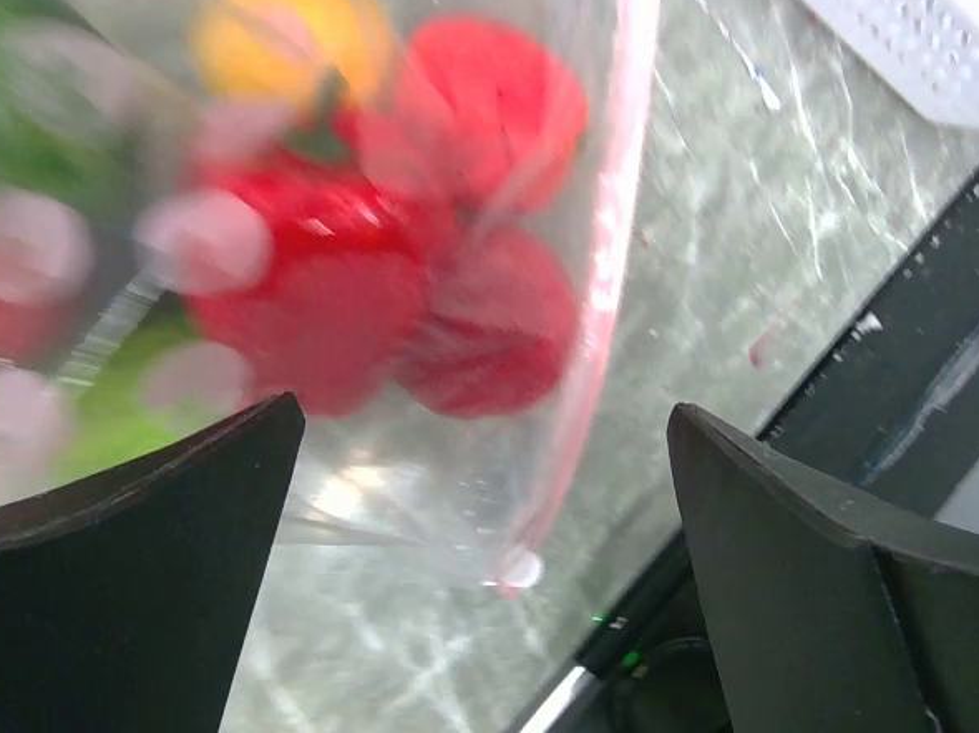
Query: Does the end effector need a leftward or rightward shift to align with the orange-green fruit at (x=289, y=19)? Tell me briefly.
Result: Hmm, left.
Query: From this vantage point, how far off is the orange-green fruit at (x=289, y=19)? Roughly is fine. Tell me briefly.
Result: 19cm.
